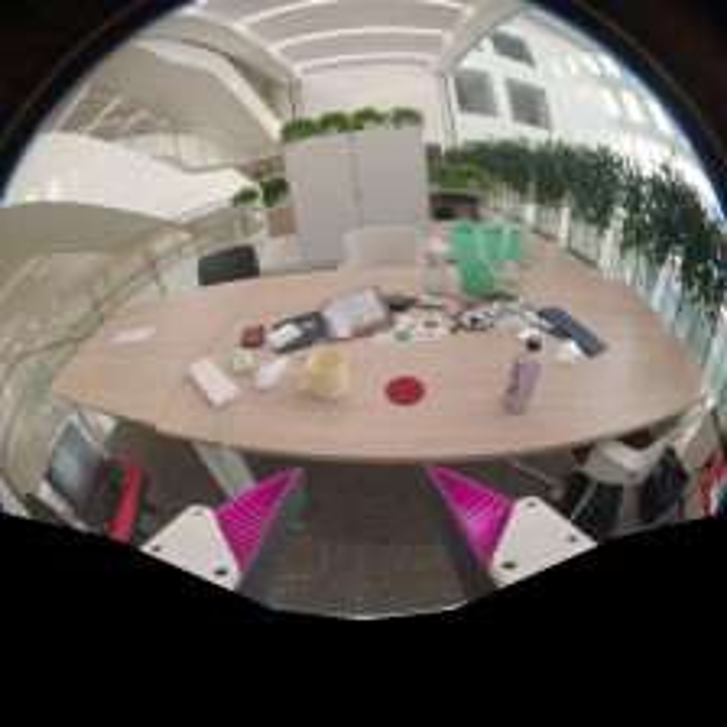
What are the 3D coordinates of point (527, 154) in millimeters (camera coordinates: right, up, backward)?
(2353, 3016, -2689)

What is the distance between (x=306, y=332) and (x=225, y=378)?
29.6 centimetres

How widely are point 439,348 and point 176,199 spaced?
454.9 cm

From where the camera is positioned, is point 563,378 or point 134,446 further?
point 134,446

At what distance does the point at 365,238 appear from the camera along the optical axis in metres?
1.341

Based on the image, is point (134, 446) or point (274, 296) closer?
point (274, 296)

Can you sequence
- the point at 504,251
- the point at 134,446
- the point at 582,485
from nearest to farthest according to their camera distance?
the point at 504,251 → the point at 582,485 → the point at 134,446

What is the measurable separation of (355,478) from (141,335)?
4.620 feet

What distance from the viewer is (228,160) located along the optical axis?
4.236 metres

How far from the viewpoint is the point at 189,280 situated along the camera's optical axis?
12.642ft

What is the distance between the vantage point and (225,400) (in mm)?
659

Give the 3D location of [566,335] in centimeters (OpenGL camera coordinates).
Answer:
(66.5, 8.6, -76.1)

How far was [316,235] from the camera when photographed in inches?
124.46

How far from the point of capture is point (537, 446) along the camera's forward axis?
0.487 m

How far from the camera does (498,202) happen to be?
13.251 feet

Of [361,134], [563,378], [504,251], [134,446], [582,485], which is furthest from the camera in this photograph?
[361,134]

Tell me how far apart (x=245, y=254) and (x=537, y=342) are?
1.819 meters

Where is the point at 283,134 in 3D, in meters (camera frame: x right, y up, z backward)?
(-0.940, 2.628, -2.359)

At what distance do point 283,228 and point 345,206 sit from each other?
86.0 centimetres

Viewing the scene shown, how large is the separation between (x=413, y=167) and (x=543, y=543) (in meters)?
3.379

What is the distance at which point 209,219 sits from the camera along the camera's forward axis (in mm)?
4018

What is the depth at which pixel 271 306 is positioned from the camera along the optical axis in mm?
1108

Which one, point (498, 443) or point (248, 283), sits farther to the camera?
point (248, 283)
